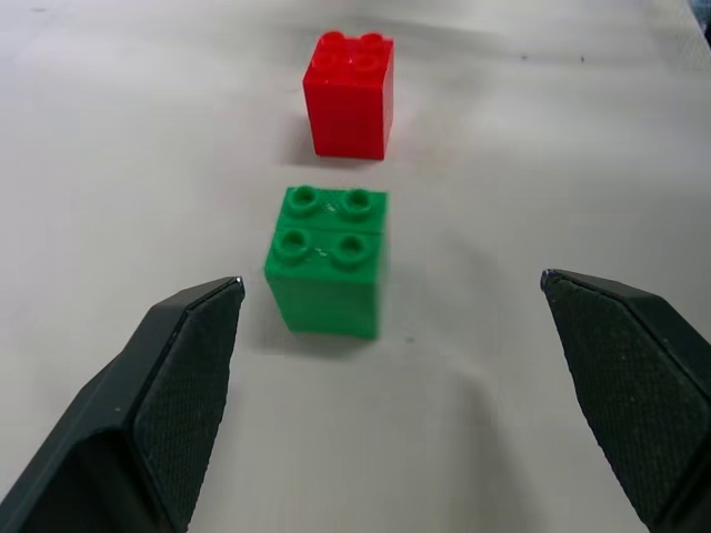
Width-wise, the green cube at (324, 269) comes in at 31 millimeters.
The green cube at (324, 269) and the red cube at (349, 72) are 82 millimeters apart.
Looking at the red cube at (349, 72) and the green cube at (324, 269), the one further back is the red cube.
